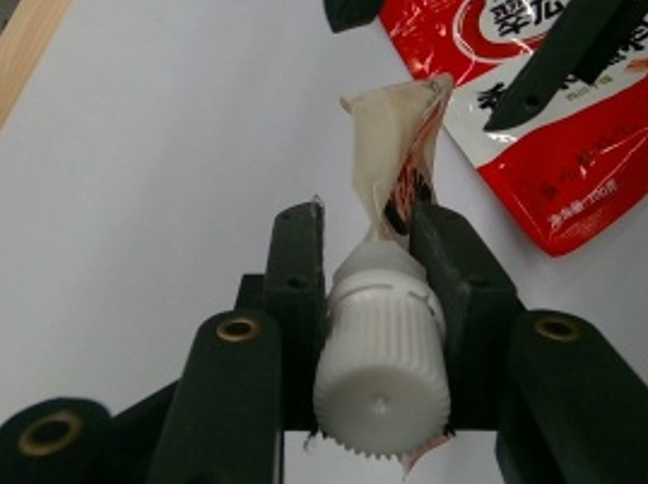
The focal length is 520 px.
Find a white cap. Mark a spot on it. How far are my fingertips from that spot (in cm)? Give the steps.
Where the fingertips would meet: at (355, 251), depth ≈ 11.4 cm
White cap: at (379, 384), depth ≈ 7.5 cm
Forward = object depth - fingertip depth = 7.5 - 11.4 = -3.9 cm
Right of the fingertips ≈ 0.0 cm
Down from the fingertips ≈ 1.7 cm
Distance = sqrt(forward^2 + right^2 + down^2) = sqrt((-3.9)^2 + 0.0^2 + 1.7^2) = 4.3 cm
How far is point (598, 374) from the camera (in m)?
0.062
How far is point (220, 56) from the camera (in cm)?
37.8
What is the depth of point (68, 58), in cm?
41.8
